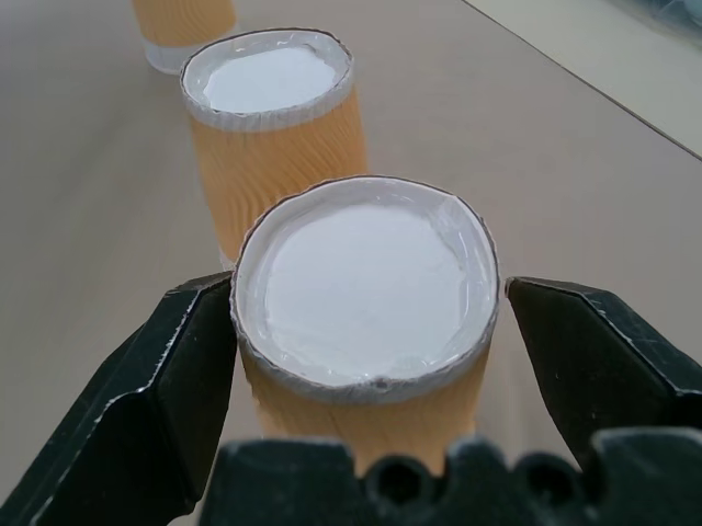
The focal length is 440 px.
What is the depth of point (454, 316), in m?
0.08
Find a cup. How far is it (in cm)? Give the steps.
Position in the image: (366, 276)
Opposite edges: (232, 296), (488, 347)
Size in the image = sqrt((488 - 232)**2 + (347 - 296)**2) = 261 px
Physical size ~ 4.9 cm
Depth = focal length * physical size / size in the image = 440 * 4.9 / 261 = 8.3 cm
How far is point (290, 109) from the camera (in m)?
0.13
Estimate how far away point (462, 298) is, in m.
0.08
